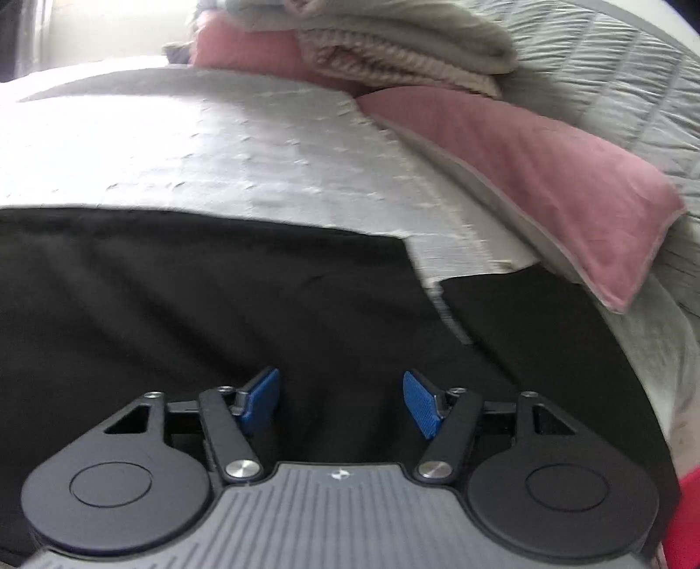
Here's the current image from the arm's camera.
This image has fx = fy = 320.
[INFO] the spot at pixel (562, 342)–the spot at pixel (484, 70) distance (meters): 0.727
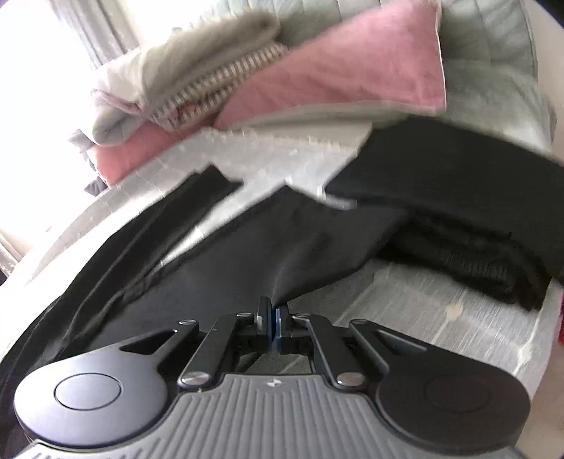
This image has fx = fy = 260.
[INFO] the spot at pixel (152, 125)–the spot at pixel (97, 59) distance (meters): 1.879
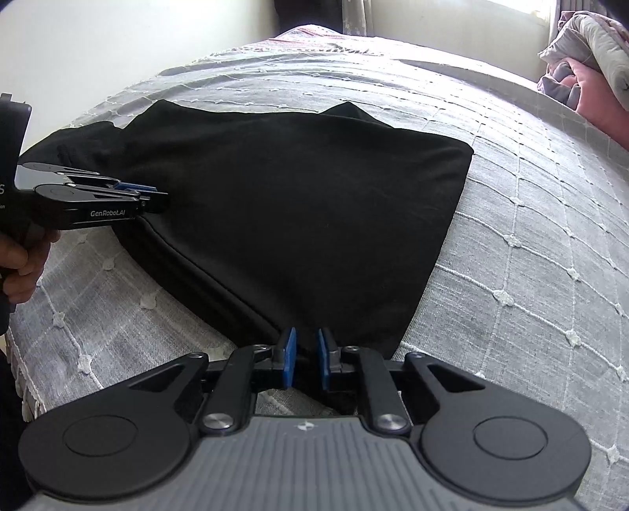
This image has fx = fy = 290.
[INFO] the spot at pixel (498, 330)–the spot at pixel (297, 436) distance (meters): 0.183
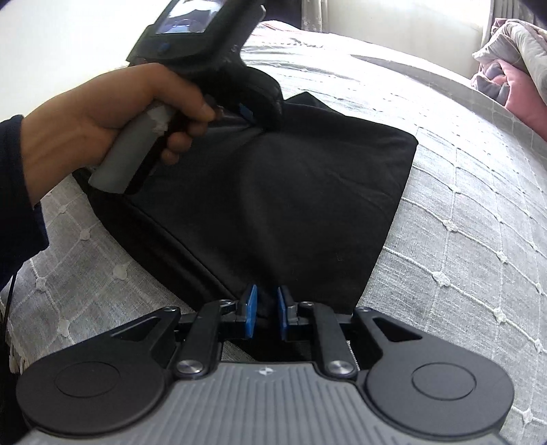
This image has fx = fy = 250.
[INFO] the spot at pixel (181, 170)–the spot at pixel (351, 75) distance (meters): 0.374
